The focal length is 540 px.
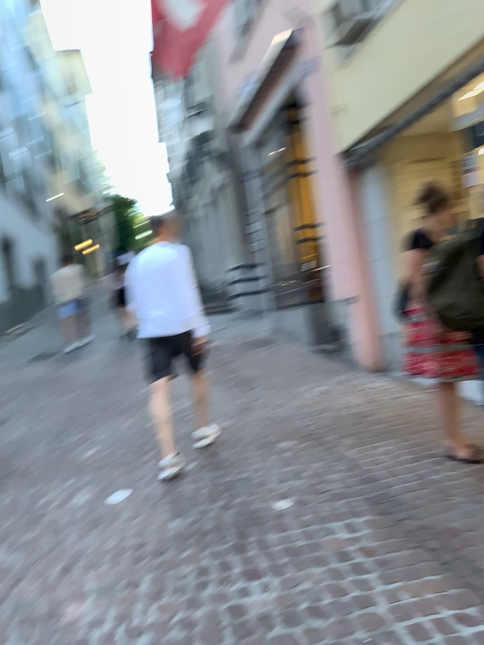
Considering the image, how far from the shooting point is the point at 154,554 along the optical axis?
2.62 m

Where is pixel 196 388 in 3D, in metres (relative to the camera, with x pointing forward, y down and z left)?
(4.29, 0.58, 0.35)

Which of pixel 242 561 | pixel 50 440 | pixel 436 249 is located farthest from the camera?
pixel 50 440

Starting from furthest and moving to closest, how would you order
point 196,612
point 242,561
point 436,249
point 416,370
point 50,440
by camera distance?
point 50,440 → point 416,370 → point 436,249 → point 242,561 → point 196,612

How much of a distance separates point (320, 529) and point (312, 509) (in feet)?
0.71

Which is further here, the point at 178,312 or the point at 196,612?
the point at 178,312

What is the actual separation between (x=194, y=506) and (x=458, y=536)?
1411 millimetres

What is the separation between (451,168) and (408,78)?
783mm

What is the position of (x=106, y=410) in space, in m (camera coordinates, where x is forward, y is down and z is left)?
(4.75, 0.84, 1.19)

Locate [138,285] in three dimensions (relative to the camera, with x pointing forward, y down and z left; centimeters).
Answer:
(370, -21, 70)

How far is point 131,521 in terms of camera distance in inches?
117

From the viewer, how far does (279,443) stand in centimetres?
399

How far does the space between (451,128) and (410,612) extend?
353 cm

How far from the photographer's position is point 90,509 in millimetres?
3182

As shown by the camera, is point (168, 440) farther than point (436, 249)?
Yes

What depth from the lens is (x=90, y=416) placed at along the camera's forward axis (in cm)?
469

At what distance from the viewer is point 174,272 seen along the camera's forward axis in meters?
3.75

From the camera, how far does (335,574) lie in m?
2.33

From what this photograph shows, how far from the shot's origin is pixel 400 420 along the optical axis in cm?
410

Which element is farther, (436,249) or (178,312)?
(178,312)

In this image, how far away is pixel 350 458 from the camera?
11.8ft

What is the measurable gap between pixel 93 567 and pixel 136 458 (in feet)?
4.38

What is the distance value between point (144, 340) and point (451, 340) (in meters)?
1.98
